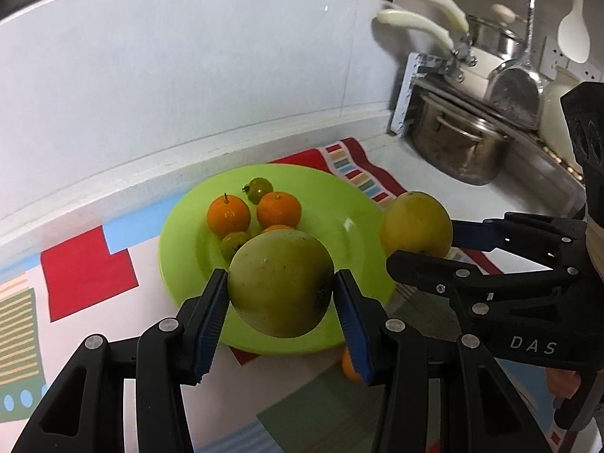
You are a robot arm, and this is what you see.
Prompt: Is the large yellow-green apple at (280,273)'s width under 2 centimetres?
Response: No

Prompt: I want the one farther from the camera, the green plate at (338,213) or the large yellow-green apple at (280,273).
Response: The green plate

